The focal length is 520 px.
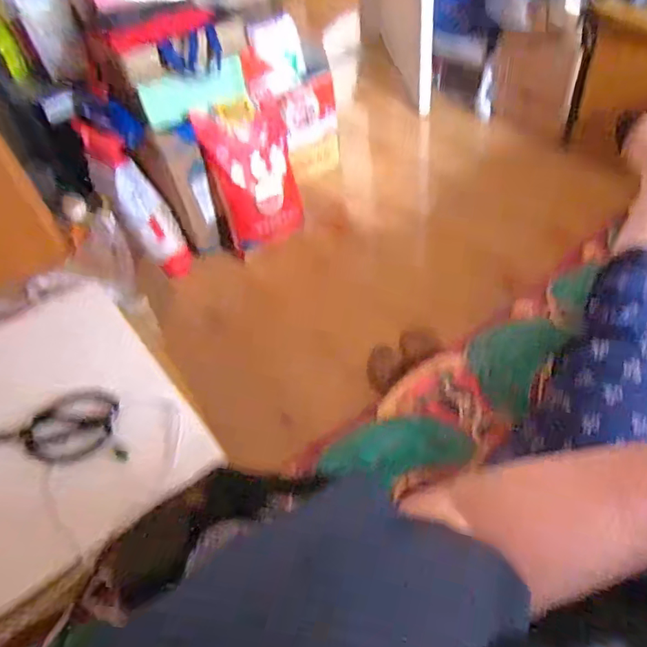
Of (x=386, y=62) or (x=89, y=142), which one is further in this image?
(x=386, y=62)

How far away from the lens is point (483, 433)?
0.571 meters

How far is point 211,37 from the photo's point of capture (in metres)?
1.315

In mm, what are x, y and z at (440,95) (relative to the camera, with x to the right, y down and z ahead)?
(465, -894, 1980)

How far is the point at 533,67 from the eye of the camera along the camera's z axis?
1.661 m

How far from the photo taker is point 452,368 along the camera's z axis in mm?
661

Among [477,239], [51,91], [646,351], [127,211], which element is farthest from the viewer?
[477,239]

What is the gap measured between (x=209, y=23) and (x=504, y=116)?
3.458 ft

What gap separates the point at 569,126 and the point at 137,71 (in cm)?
128.4

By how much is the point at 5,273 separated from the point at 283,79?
1151 mm

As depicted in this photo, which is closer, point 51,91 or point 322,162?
point 51,91

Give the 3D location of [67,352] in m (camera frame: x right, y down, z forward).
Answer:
(-0.370, 0.042, 0.833)

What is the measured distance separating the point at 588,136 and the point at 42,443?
65.69 inches

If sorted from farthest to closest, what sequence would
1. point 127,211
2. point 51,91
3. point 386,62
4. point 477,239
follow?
point 386,62, point 477,239, point 51,91, point 127,211

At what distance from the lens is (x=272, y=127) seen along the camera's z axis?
4.747ft

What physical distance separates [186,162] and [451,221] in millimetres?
1092

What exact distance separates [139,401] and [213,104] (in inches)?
37.77

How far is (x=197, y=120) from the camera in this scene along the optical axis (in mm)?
1365

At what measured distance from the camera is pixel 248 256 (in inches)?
59.92

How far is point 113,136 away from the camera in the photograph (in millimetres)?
1420

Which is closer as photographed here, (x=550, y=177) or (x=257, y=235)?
(x=257, y=235)

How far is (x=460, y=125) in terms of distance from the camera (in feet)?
6.412

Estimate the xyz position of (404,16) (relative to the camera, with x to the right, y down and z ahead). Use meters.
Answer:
(0.356, -1.313, 2.184)
